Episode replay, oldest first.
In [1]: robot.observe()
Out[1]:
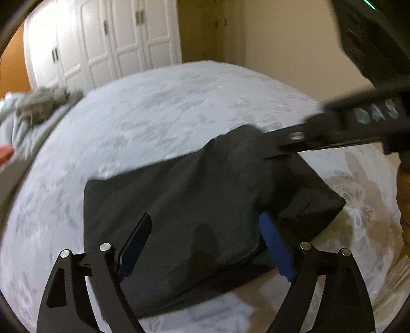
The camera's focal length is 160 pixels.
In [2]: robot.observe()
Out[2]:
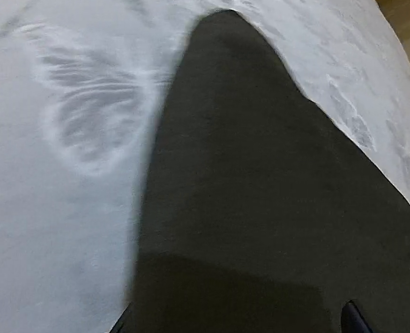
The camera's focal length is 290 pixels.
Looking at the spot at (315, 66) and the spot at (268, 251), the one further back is the spot at (315, 66).
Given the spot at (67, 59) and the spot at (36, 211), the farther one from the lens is the spot at (67, 59).
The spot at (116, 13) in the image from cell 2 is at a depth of 16 centimeters.
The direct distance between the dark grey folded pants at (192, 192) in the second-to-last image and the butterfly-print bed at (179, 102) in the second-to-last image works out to 39 centimeters.
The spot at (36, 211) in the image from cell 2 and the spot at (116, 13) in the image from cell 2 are 13 centimeters apart.
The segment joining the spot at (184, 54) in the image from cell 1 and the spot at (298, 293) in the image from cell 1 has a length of 451 centimeters.
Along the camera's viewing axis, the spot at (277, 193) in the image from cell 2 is 16 centimeters out.
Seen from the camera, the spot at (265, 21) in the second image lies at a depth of 27 centimeters.
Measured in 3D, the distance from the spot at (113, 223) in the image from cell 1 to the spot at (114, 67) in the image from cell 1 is 223 centimeters.
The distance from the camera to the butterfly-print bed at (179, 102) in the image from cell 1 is 48 centimeters.
